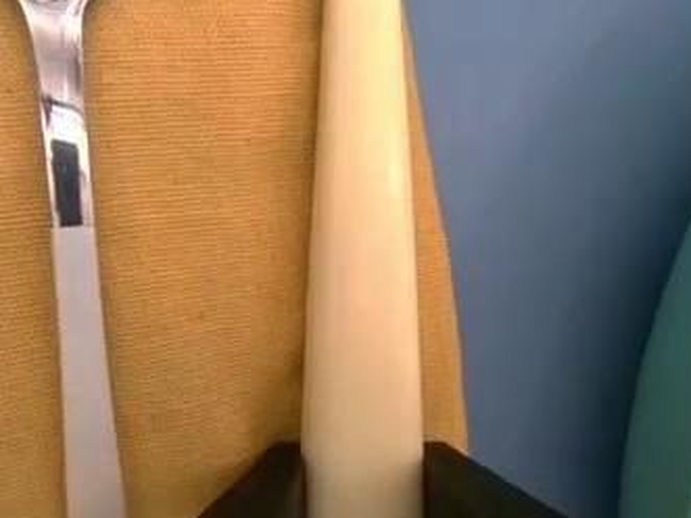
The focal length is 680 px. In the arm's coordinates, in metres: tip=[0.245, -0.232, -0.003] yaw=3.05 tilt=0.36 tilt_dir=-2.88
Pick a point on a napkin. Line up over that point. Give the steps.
Napkin: pixel (191, 214)
Going straight down, the gripper lands at: (352, 465)
Offset right in the picture ≈ -0.024 m
Offset up in the picture ≈ 0.040 m
Picture right, in the arm's axes = (cos(yaw), sin(yaw)) = (cos(3.05), sin(3.05)) = (-0.996, 0.091)
Picture up, in the arm's axes = (-sin(yaw), cos(yaw)) = (-0.091, -0.996)
Move = offset right × picture right + offset up × picture up = -0.024 × (-0.996, 0.091) + 0.040 × (-0.091, -0.996) = (0.020, -0.042) m
Goal = tip + move = (0.245, -0.232) + (0.020, -0.042) = (0.265, -0.274) m
Length of the move = √(0.020² + (-0.042)²) = 0.047 m
Lined up before the move (within 0.02 m)? 0.047 ≥ 0.02, so no
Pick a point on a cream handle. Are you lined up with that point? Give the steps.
Cream handle: pixel (360, 237)
Going straight down, the gripper lands at: (352, 465)
Offset right in the picture ≈ -0.001 m
Offset up in the picture ≈ 0.037 m
Picture right, in the arm's axes = (cos(yaw), sin(yaw)) = (cos(3.05), sin(3.05)) = (-0.996, 0.091)
Picture up, in the arm's axes = (-sin(yaw), cos(yaw)) = (-0.091, -0.996)
Move = offset right × picture right + offset up × picture up = -0.001 × (-0.996, 0.091) + 0.037 × (-0.091, -0.996) = (-0.002, -0.037) m
Goal = tip + move = (0.245, -0.232) + (-0.002, -0.037) = (0.243, -0.269) m
Length of the move = √((-0.002)² + (-0.037)²) = 0.037 m
Lined up (within 0.02 m)? 0.037 ≥ 0.02, so no
